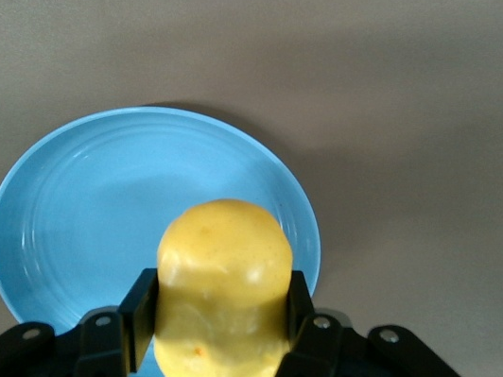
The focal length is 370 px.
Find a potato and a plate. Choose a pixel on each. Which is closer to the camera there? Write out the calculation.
Potato: at (223, 290), depth ≈ 12.8 cm
Plate: at (86, 210), depth ≈ 23.2 cm
Compare the depths: 12.8 < 23.2
Closer to the camera: potato
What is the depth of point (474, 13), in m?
0.206
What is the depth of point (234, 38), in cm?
20.5
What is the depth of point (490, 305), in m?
0.274
